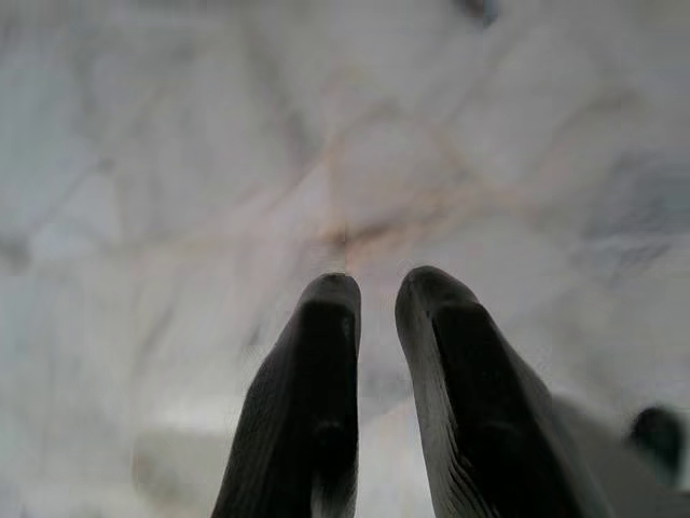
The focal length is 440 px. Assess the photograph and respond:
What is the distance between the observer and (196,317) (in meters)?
0.78

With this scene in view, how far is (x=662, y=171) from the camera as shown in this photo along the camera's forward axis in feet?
2.56

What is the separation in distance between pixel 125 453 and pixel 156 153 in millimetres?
548

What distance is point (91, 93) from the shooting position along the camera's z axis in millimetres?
854

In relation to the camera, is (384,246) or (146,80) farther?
(146,80)

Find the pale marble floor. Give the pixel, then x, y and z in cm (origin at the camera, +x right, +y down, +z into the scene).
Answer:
(162, 162), at (-35.0, -18.2, 82.0)

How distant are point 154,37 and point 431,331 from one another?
0.98 meters

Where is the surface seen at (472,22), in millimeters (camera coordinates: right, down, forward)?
(232, -443, 812)

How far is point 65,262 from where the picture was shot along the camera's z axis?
2.714 feet

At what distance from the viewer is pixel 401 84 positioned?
2.614ft

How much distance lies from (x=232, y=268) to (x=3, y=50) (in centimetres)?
68.0

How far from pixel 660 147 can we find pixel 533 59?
0.28 meters

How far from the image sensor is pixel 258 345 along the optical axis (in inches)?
29.15

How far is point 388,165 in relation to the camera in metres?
0.77

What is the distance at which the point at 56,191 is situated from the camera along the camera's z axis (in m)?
0.84

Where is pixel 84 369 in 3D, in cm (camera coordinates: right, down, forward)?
(-48.6, 20.2, 80.2)
